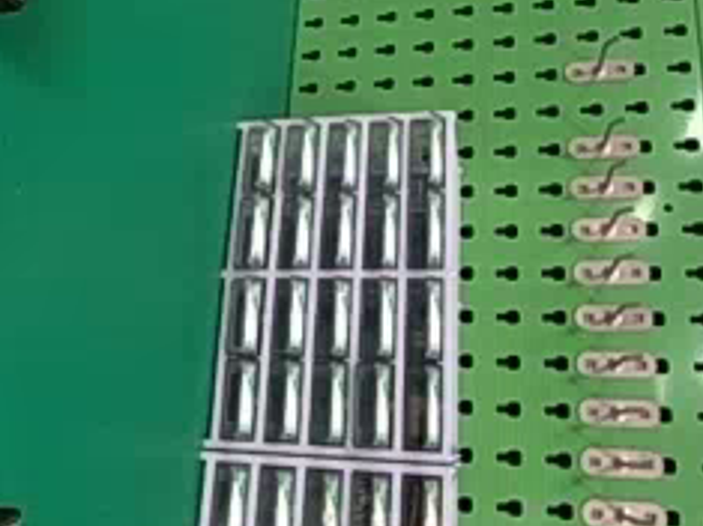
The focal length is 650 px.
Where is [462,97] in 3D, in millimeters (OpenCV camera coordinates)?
(136, -204, 796)

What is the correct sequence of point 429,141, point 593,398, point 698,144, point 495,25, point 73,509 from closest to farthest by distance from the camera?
point 73,509
point 429,141
point 593,398
point 698,144
point 495,25

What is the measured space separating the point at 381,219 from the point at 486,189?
0.196 meters

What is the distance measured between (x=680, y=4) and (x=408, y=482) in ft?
2.119

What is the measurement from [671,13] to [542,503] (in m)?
0.587

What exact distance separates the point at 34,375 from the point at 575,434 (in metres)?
0.522

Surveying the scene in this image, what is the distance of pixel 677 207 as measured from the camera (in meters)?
0.711

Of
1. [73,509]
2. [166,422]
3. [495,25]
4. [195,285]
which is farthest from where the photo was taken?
[495,25]

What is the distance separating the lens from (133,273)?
1.579 feet

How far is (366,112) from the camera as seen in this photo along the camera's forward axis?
2.680 feet

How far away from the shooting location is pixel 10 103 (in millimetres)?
358

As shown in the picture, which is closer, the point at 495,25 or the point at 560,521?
the point at 560,521

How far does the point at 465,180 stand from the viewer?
767mm

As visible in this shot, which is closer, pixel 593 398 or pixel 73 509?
pixel 73 509

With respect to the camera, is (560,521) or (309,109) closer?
(560,521)

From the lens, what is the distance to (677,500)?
63.5 cm

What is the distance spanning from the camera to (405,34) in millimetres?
836

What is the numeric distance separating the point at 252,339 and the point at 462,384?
0.245 meters

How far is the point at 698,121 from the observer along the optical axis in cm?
73.2

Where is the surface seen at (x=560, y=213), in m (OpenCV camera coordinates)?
(0.236, -0.056, 0.734)

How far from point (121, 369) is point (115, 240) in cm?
9.4

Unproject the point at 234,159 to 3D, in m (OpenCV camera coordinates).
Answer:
(-0.120, -0.106, 0.660)

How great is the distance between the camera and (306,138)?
2.106 feet
